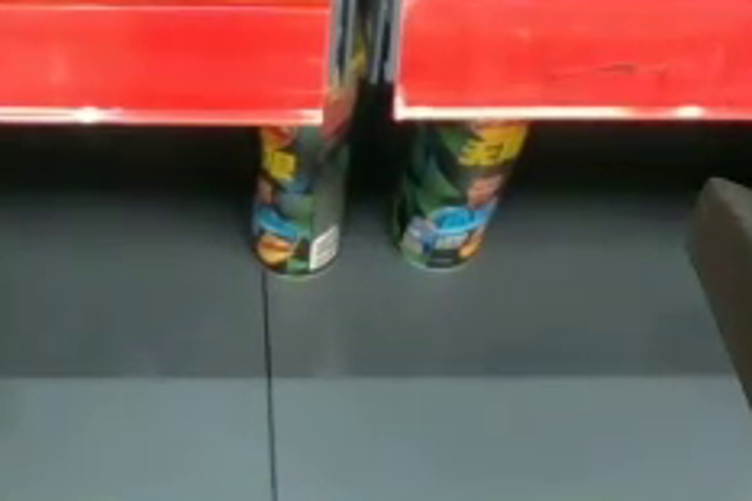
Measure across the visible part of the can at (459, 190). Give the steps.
Real size ≈ 5.9 cm
Endpoints: (404, 172), (496, 203)
Size in the image = √((496 − 404)² + (203 − 172)²) = 97 px
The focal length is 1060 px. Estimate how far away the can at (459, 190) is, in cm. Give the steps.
Depth = focal length × real size / size in the image = 1060 × 5.9 / 97 = 64.5 cm
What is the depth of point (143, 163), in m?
0.74
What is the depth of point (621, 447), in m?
0.62
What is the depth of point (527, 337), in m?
0.67
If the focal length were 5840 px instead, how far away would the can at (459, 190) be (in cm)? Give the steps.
Depth = focal length × real size / size in the image = 5840 × 5.9 / 97 = 355.2 cm
